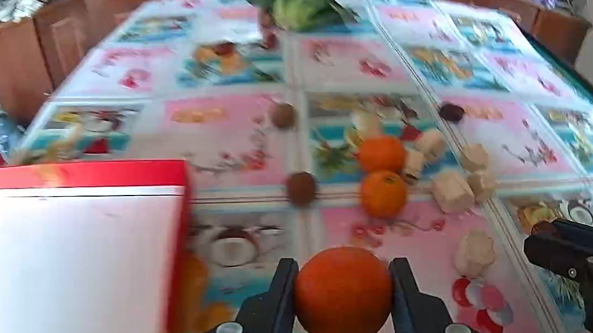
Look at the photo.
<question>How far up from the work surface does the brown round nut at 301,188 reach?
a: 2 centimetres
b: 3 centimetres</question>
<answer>a</answer>
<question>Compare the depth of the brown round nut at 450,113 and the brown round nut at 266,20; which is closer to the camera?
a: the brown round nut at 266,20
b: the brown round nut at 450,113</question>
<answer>b</answer>
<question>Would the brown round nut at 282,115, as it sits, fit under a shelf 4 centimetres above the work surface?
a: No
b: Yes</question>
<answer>b</answer>
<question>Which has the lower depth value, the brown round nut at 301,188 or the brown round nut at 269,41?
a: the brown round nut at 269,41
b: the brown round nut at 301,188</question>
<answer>b</answer>
